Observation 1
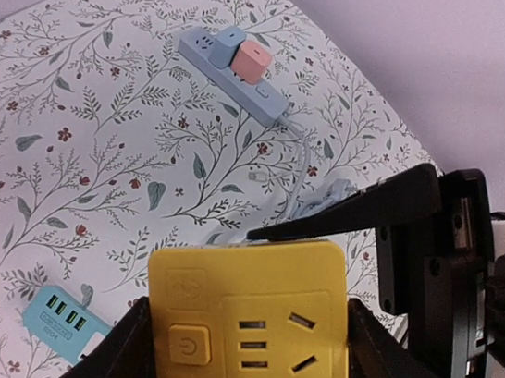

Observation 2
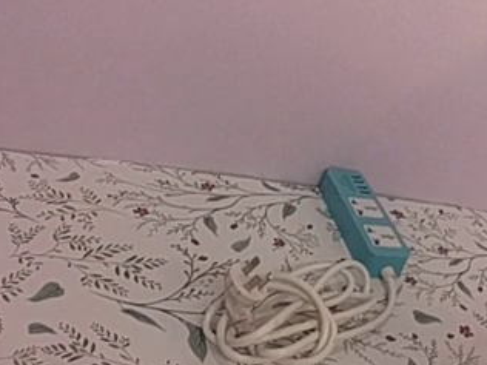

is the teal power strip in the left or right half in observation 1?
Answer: left
